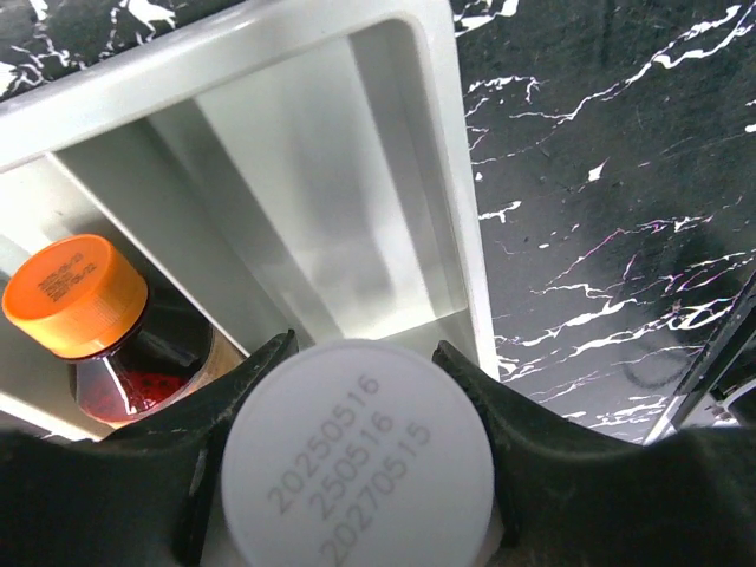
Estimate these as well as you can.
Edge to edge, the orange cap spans 3 cm.
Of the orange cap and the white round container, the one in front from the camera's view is the white round container.
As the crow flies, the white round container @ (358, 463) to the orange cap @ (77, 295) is 8 cm.
